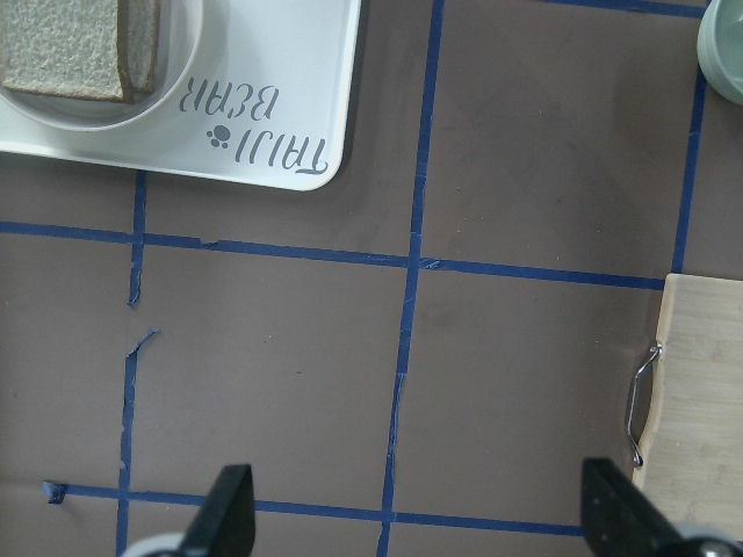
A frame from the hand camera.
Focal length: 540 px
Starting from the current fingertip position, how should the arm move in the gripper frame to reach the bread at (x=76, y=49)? Left: 9.8 inches, up: 8.2 inches, forward: 11.4 inches
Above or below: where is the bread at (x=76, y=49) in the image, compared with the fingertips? Above
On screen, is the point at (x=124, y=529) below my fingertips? Yes
